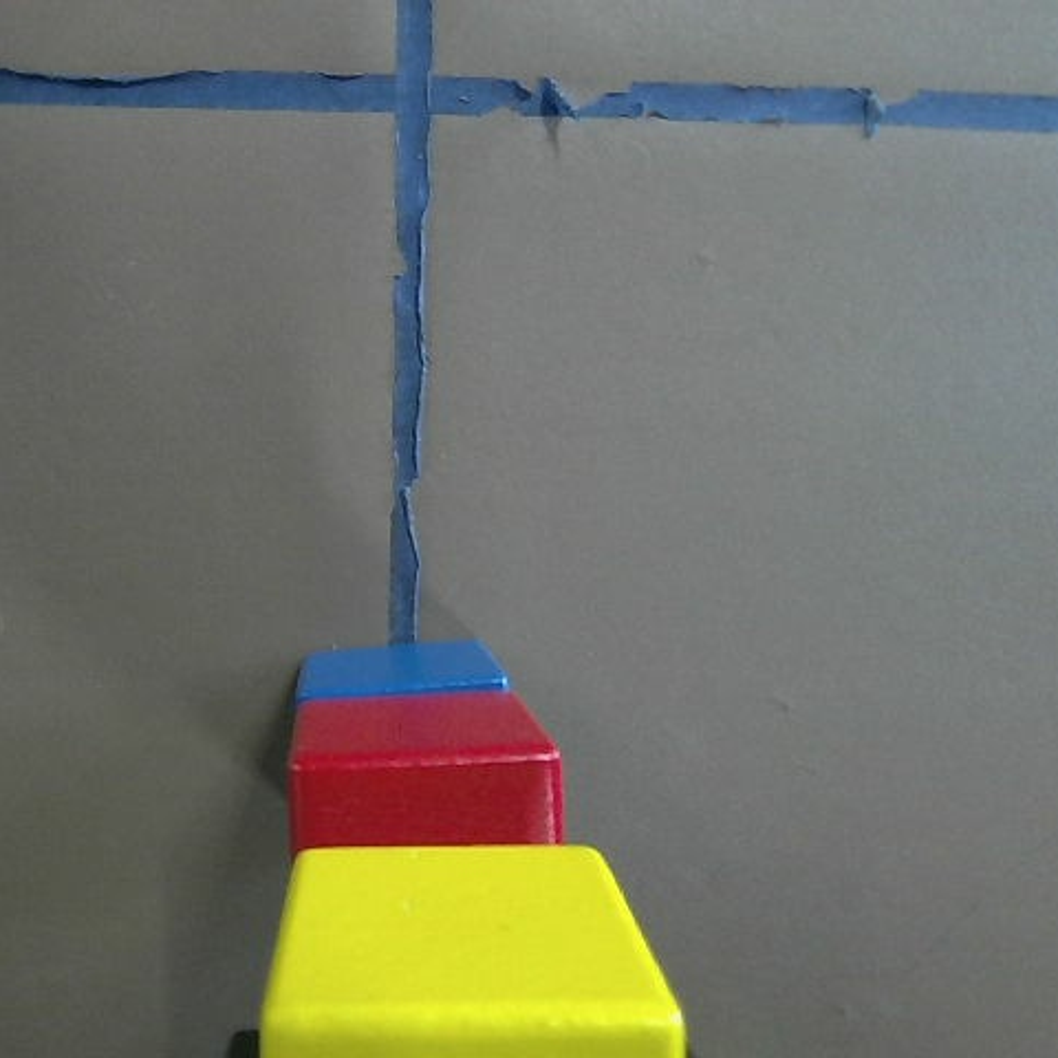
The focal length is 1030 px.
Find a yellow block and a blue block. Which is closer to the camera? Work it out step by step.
Yellow block: pixel (466, 948), depth ≈ 13.5 cm
Blue block: pixel (413, 666), depth ≈ 25.5 cm
Comparison: 13.5 < 25.5
Answer: yellow block
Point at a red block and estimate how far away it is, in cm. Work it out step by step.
Position in the image: (408, 770)
Edges: (292, 775), (560, 766)
Apparent size = √((560 - 292)² + (775 - 766)²) = 268 px
Physical size ≈ 5.0 cm
Depth = focal length × physical size / apparent size = 1030 × 5.0 / 268 = 19.2 cm
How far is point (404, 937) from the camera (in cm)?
13.7
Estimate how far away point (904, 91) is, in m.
0.28
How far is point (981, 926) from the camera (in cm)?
30.0
